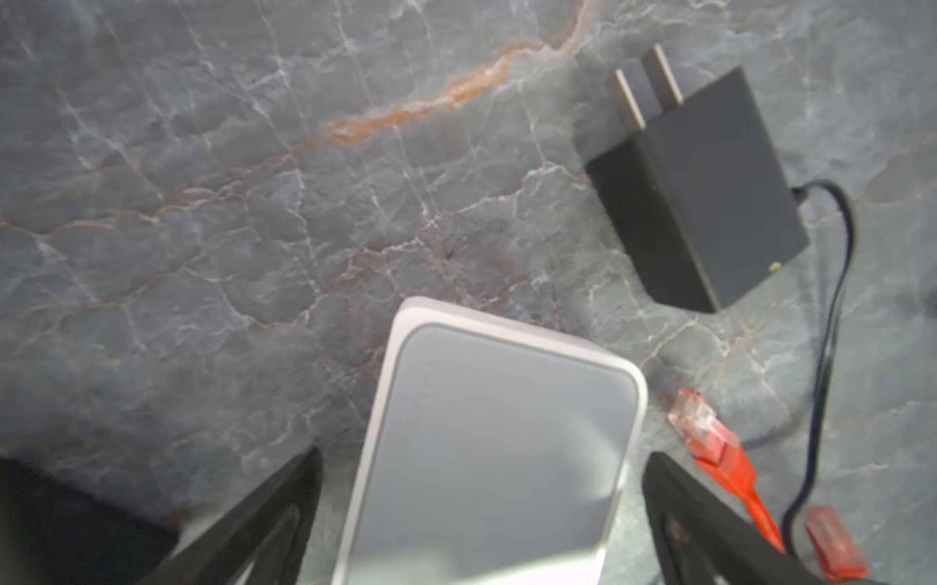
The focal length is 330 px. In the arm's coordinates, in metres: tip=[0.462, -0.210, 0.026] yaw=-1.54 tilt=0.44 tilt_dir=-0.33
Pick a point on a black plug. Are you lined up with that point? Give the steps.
Black plug: pixel (691, 185)
Spot straight below the gripper: (471, 478)
Error right in the picture ~ 0.051 m
Error up in the picture ~ 0.074 m
Picture right, in the arm's axes = (cos(yaw), sin(yaw)) = (cos(-1.54), sin(-1.54)) = (0.031, -1.000)
Picture up, in the arm's axes = (-sin(yaw), cos(yaw)) = (1.000, 0.031)
Move = error right * picture right + error up * picture up = 0.051 * (0.031, -1.000) + 0.074 * (1.000, 0.031) = (0.076, -0.049) m
Goal = tip + move = (0.462, -0.210) + (0.076, -0.049) = (0.538, -0.259) m
Length of the move = sqrt(0.076**2 + (-0.049)**2) = 0.090 m
Lined up (within 0.02 m)? 0.090 >= 0.02, so no
